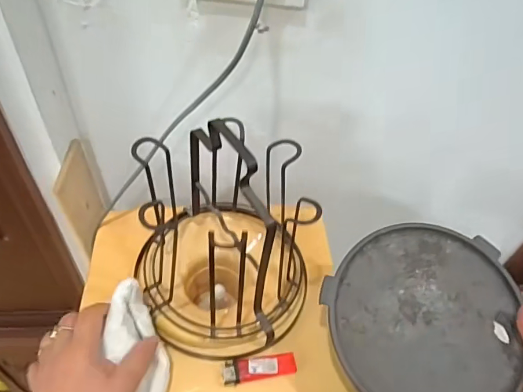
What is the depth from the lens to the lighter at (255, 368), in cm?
43.0
